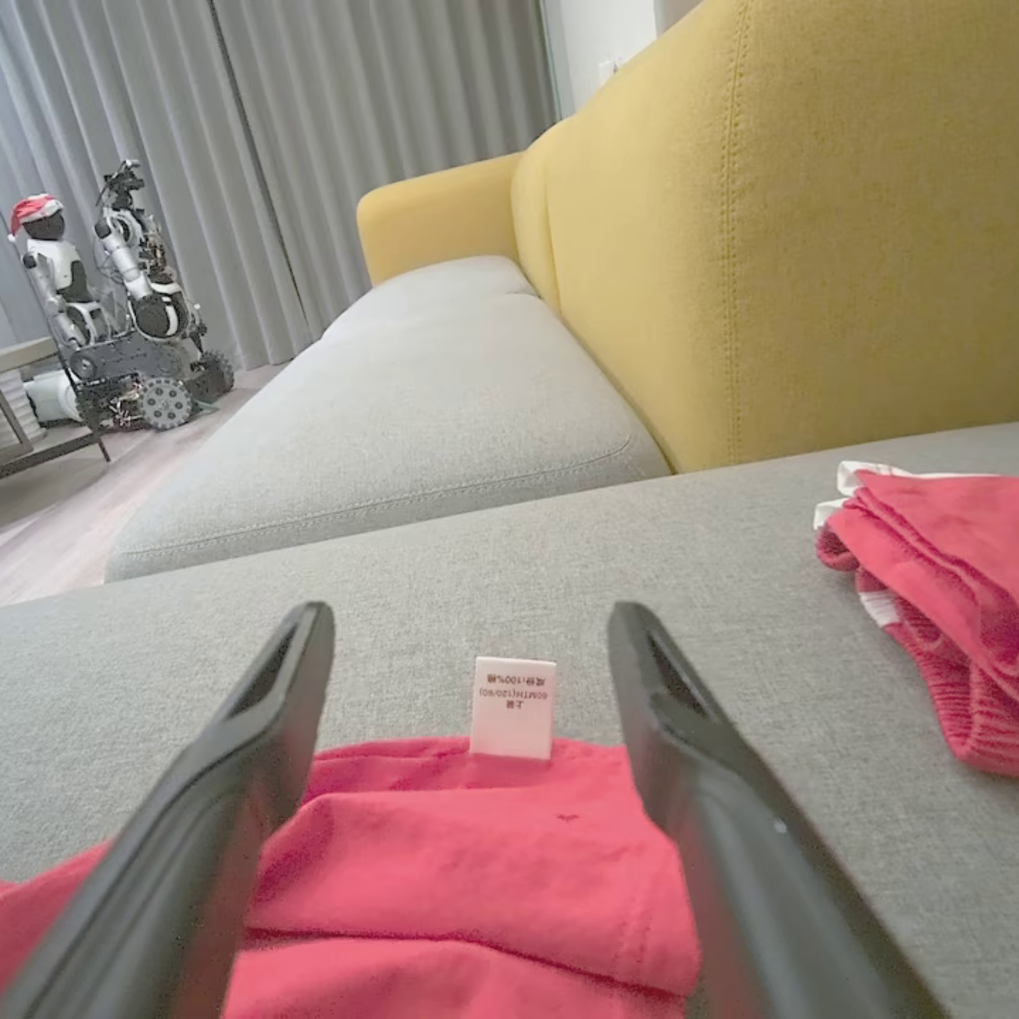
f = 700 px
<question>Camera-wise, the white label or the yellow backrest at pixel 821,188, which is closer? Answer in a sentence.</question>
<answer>Of the two, the white label and the yellow backrest at pixel 821,188, the one nearest the camera is the white label.</answer>
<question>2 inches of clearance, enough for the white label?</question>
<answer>yes</answer>
